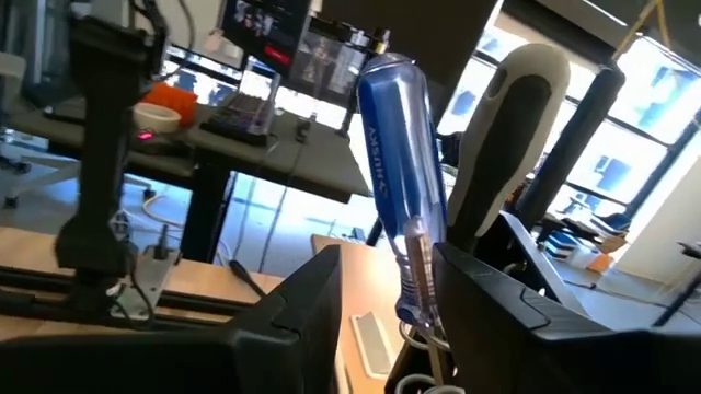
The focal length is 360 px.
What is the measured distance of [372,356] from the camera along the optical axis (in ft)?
2.21

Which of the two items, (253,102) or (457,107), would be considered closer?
(253,102)

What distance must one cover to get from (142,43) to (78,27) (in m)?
0.06

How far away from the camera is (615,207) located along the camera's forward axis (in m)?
4.40

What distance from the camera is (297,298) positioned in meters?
0.07

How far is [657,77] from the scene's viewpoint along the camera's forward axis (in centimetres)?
376.4

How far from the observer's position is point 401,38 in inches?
123.22

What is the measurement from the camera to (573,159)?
1.65 m

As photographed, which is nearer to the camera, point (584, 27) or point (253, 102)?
point (253, 102)

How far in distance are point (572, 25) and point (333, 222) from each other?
2.94 metres

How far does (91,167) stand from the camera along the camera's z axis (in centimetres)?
43.0

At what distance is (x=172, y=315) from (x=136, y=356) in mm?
621

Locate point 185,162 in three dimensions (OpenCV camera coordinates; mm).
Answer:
(-403, -83, 831)

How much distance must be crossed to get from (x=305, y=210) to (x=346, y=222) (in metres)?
0.37

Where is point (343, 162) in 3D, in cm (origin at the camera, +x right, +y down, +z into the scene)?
(-3.8, -10.4, 104.1)

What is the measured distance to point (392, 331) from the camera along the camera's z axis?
2.573ft

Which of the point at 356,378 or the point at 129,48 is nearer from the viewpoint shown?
the point at 129,48
